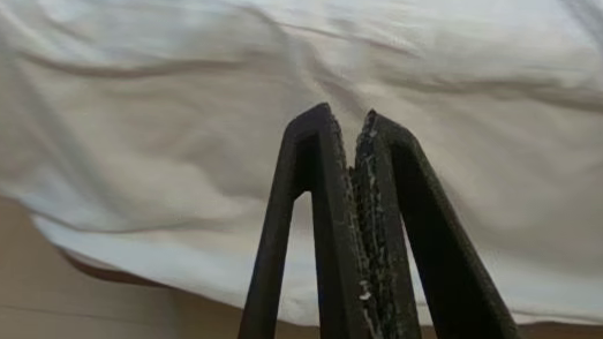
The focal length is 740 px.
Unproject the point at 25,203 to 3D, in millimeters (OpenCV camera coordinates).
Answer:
(-237, 29, 638)

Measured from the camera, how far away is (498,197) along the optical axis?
1.736 feet

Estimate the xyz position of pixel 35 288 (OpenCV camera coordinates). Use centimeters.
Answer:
(-34.8, 15.6, 97.2)

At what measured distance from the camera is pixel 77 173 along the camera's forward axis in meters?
0.590

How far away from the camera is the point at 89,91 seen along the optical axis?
21.35 inches

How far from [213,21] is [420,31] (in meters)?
0.136

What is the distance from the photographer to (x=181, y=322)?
2.637 ft

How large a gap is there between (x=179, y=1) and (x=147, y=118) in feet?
0.320

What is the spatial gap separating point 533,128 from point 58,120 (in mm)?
343

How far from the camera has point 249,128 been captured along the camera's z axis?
21.26 inches

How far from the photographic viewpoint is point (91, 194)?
60.1 centimetres

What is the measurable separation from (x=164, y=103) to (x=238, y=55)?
0.074 m

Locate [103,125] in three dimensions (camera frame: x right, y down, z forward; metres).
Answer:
(-0.148, -0.033, 0.557)

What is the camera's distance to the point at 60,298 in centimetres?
96.0

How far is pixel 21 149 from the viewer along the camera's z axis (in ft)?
1.967

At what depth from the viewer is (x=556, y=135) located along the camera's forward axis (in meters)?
0.497
